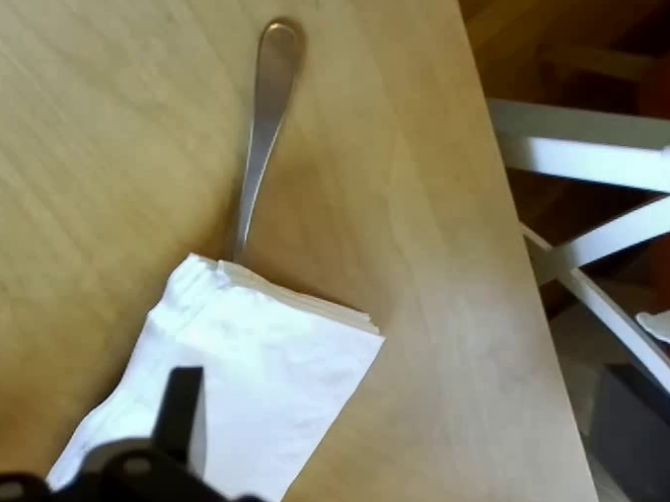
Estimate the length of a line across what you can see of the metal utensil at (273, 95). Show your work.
Physical span ≈ 10.7 cm
Edge pixels: (252, 222), (286, 18)
Apparent span = sqrt((286 - 252)^2 + (222 - 18)^2) = 207 px
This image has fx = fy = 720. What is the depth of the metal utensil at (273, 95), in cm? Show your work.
Distance = focal length * physical span / apparent span = 720 * 10.7 / 207 = 37.2 cm
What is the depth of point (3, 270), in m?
0.353
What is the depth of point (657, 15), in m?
1.550
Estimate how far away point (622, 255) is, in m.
0.666
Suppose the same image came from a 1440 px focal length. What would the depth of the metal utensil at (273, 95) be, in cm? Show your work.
Distance = focal length * physical span / apparent span = 1440 * 10.7 / 207 = 74.4 cm
